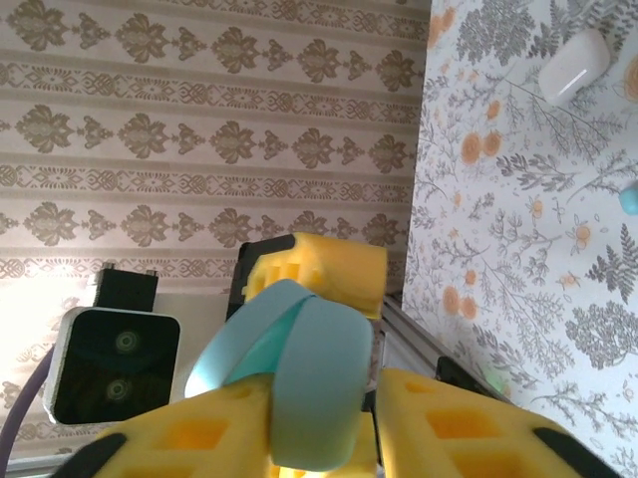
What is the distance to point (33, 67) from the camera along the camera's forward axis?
0.548m

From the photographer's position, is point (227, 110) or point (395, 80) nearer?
point (227, 110)

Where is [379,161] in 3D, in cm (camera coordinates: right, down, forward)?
(10.3, -13.8, 70.0)

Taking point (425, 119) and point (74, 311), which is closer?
point (74, 311)

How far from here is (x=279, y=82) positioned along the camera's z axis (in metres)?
0.633

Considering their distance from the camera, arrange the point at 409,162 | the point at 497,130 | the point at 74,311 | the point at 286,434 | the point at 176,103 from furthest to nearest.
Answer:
the point at 409,162 → the point at 176,103 → the point at 497,130 → the point at 74,311 → the point at 286,434

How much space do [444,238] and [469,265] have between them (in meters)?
0.067

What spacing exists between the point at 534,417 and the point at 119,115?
0.662 meters

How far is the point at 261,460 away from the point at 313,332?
0.027m

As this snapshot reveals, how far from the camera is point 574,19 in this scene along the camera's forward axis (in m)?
0.347

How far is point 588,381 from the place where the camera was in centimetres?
32.8

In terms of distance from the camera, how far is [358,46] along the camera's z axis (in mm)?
651

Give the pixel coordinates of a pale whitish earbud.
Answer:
(575, 64)

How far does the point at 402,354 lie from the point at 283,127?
1.420 ft

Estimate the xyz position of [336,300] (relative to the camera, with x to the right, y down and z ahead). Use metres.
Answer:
(0.004, 0.019, 0.118)

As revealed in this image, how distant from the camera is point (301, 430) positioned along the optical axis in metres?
0.079

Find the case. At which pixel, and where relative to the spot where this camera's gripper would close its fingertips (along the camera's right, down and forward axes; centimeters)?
[314,378], offset (-0.3, -0.6, -1.3)

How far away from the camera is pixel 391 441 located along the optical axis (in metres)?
0.076

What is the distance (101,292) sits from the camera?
0.156 m
